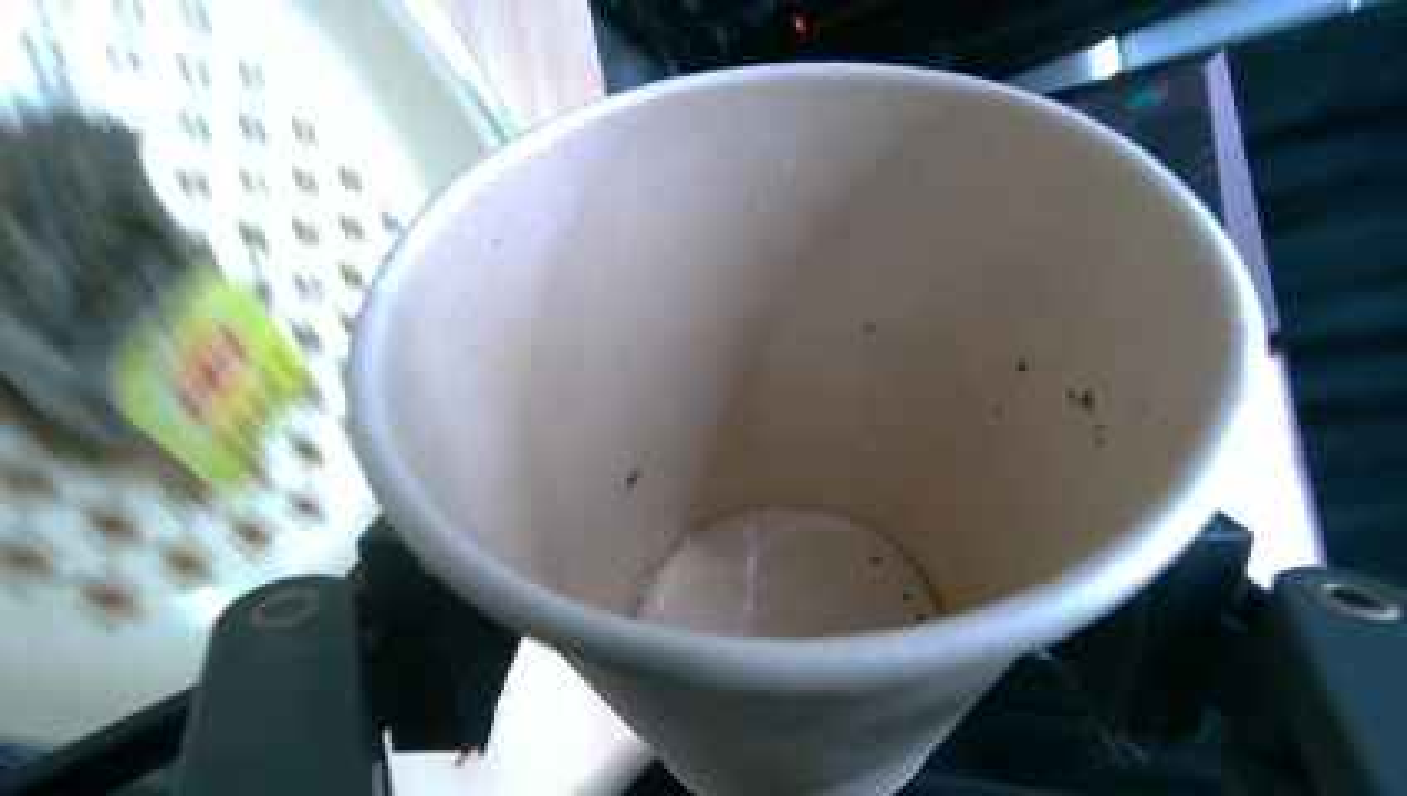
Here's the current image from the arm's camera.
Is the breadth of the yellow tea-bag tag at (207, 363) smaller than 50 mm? Yes
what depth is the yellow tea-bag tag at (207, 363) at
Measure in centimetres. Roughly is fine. ~12 cm
